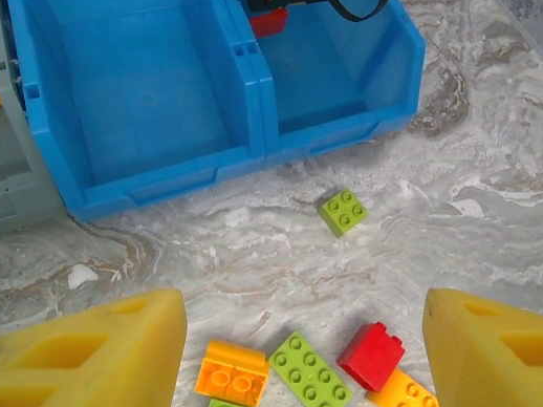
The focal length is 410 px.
Euclidean distance to the gripper's fingertips: which is smaller, that of the orange brick near (x=233, y=372) or that of the small green brick near (x=343, y=211)? Name the object.
a: the orange brick b: the small green brick
a: the orange brick
What sideways direction in this view does the red brick near (x=372, y=357) need to be moved for it to be in line with the gripper?
a: left b: right
a: left
gripper moves left: farther from the blue container near (x=253, y=73)?
a: Yes b: No
b: No
Is the green plate near (x=309, y=370) at a distance of more than 20 inches from the gripper's fingertips, in a straight line?
a: Yes b: No
b: No
Against the orange brick near (x=233, y=372), is the blue container near (x=253, y=73) down or up in the picture?
a: up b: down
a: up
